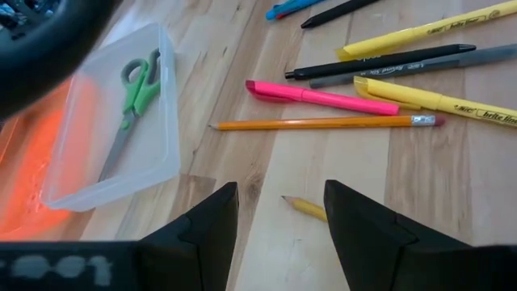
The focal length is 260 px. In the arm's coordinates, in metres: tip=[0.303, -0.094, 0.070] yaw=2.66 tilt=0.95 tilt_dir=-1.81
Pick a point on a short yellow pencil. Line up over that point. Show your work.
Short yellow pencil: pixel (305, 208)
Going straight down, the gripper lands at: (314, 238)
Gap right in the picture: about -0.003 m
Gap up in the picture: about 0.020 m
Picture right, in the arm's axes = (cos(yaw), sin(yaw)) = (cos(2.66), sin(2.66)) = (-0.886, 0.463)
Picture up, in the arm's axes = (-sin(yaw), cos(yaw)) = (-0.463, -0.886)
Move = gap right * picture right + gap up * picture up = -0.003 * (-0.886, 0.463) + 0.020 * (-0.463, -0.886) = (-0.007, -0.019) m
Target = tip + move = (0.303, -0.094) + (-0.007, -0.019) = (0.296, -0.113) m
Distance to move = sqrt((-0.007)^2 + (-0.019)^2) = 0.02025 m
Lined up before the move (within 0.02 m)? 0.02025 >= 0.02, so no
